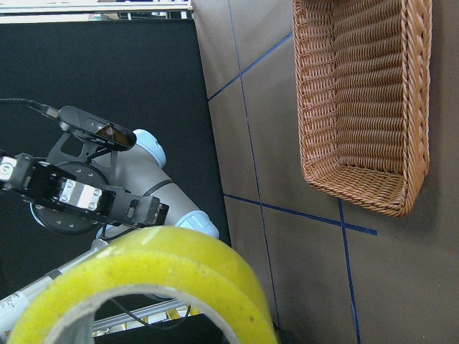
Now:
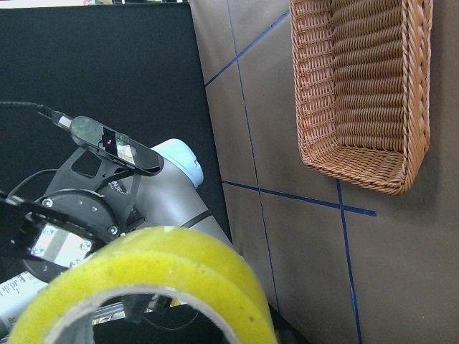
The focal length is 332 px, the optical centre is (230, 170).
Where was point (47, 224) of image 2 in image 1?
moved
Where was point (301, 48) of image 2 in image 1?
[304, 70]
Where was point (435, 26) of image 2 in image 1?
[434, 55]
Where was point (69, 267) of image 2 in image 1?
hidden
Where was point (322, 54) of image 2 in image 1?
[324, 76]
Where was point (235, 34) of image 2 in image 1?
[238, 52]
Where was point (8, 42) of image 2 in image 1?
[16, 56]
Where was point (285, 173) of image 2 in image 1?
[286, 188]
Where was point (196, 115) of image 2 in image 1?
[198, 128]
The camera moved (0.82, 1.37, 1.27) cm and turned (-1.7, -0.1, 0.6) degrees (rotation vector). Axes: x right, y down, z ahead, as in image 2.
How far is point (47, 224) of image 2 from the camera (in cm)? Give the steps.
In image 1: it moved, so can't triangulate
Depth: about 30.8 cm
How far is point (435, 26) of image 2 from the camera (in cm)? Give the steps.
In image 1: (434, 55)
Lens distortion: small
Without the rotation = (434, 55) rotated by (1.7, 0.1, -0.6) degrees = (436, 42)
Parallax in y = 42 - 26 = 16 px
Pixels from centre = 42 - 170 = -128 px
Depth = (focal length * move down - pixels from centre * move ahead) / parallax = (332 * 1.37 - (-128) * 1.27) / 16 = (454.84 - (-162.56)) / 16 = 617.4 / 16 = 38.6 cm
